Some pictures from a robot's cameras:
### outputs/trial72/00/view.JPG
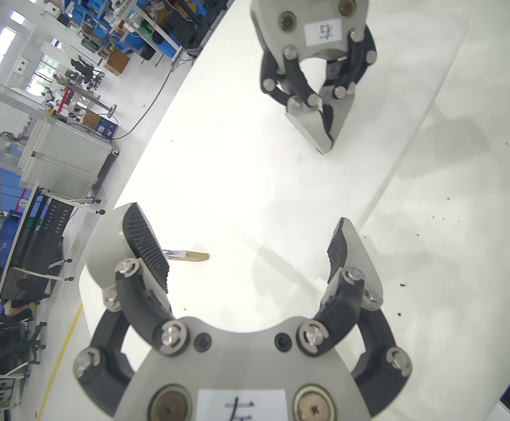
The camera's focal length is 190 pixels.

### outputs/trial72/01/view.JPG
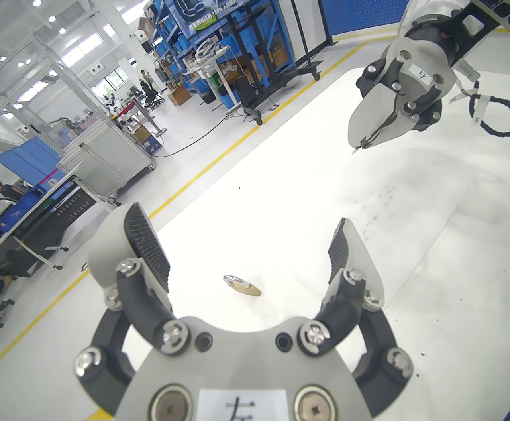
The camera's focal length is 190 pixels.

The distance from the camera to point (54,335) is 64.3 inches.
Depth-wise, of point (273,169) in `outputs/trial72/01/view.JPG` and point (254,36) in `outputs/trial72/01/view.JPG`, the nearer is point (273,169) in `outputs/trial72/01/view.JPG`.
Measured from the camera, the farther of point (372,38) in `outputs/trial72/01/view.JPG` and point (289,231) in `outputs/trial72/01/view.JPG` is point (372,38) in `outputs/trial72/01/view.JPG`.
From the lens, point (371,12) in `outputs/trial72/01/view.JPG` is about 85.7 inches away.
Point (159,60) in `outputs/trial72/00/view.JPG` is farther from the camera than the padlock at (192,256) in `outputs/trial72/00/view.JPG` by 107.5 inches.
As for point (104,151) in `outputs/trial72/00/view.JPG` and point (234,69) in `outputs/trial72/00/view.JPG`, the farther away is point (104,151) in `outputs/trial72/00/view.JPG`.
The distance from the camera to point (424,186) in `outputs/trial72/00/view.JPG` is 6.0 inches.
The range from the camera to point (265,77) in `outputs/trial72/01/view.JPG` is 105.0 inches.
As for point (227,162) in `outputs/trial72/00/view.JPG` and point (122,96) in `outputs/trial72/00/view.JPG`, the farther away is point (122,96) in `outputs/trial72/00/view.JPG`.
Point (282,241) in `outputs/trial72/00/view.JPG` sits 8.0 inches from the camera.
